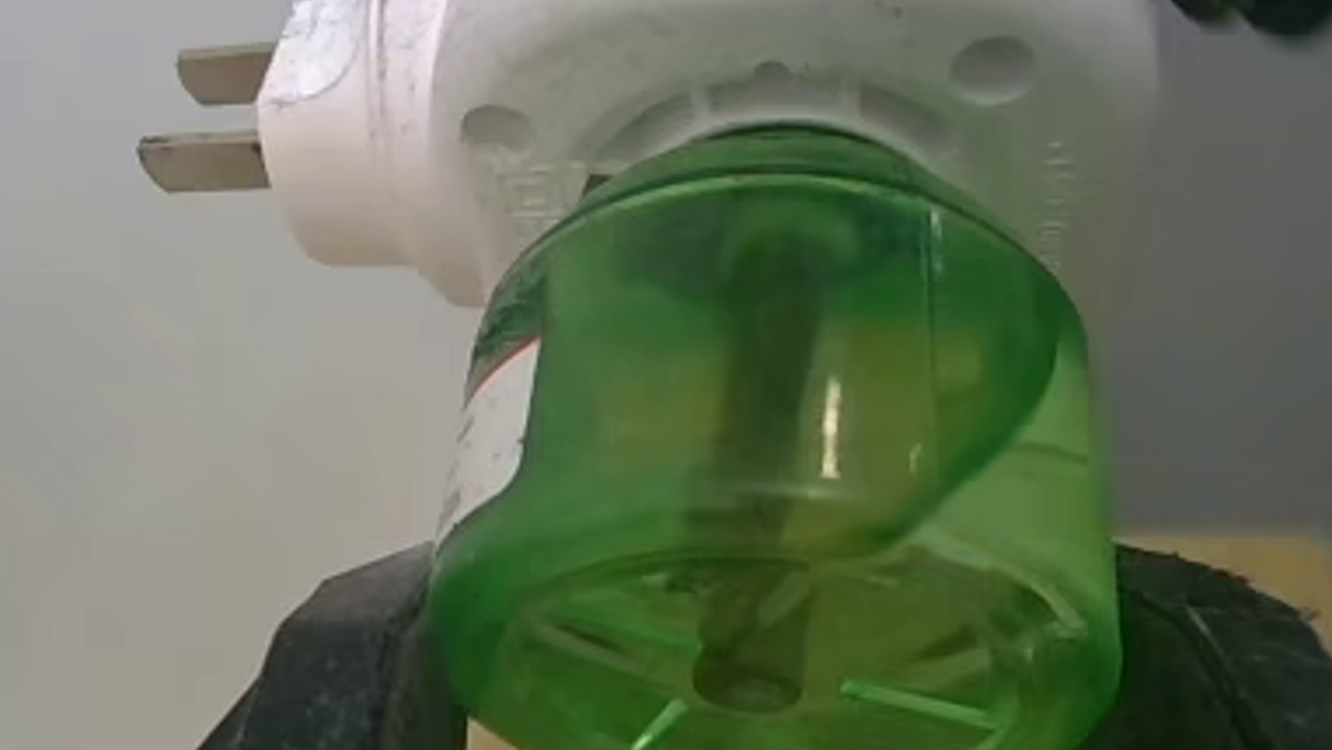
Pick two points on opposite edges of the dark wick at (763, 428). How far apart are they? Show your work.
Physical size ≈ 2.7 cm
Edges: (746, 709), (775, 232)
Size in pixels = √((775 − 746)² + (709 − 232)²) = 478 px
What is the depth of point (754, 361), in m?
0.07
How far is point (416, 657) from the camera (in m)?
0.08
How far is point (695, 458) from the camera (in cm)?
7.1
